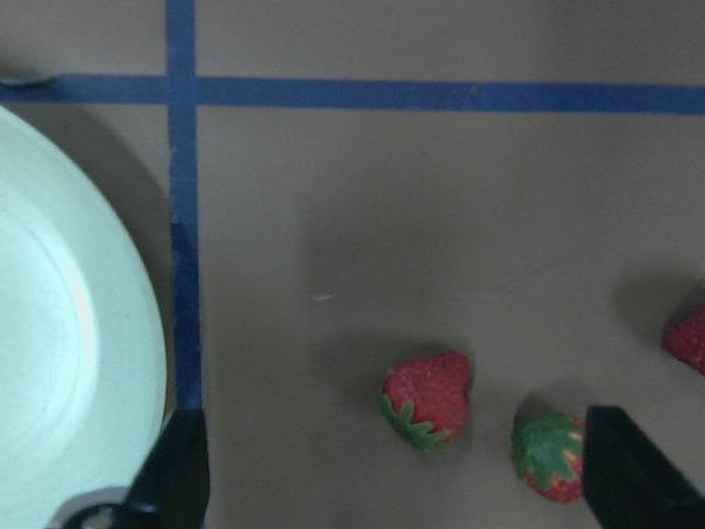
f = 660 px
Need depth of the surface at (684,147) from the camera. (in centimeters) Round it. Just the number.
23

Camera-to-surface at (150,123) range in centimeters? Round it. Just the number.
23

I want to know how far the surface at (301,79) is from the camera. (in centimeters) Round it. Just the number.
22

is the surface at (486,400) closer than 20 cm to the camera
no

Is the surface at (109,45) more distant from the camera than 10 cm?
yes

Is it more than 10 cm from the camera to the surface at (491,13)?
yes

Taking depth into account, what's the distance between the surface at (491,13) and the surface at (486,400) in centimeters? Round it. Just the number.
14

